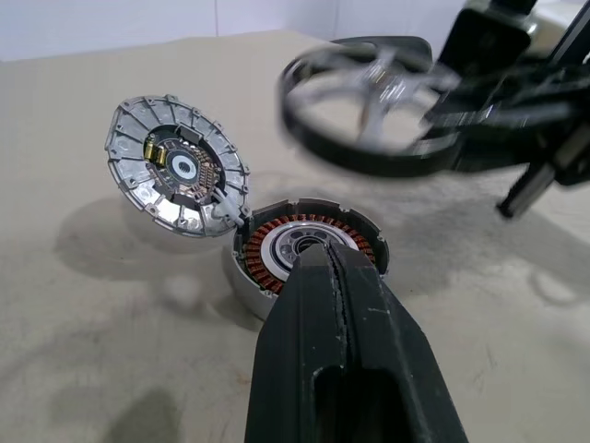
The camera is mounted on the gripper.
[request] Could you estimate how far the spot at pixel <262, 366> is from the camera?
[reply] 0.06 meters
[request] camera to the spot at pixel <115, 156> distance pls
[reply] 0.18 meters
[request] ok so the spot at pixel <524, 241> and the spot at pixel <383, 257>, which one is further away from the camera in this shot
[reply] the spot at pixel <524, 241>
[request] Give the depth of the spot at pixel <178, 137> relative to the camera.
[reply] 0.22 meters
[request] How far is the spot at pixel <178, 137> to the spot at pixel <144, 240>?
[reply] 0.07 meters
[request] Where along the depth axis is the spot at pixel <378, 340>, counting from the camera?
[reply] 0.06 meters
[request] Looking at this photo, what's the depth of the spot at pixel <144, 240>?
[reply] 0.24 meters
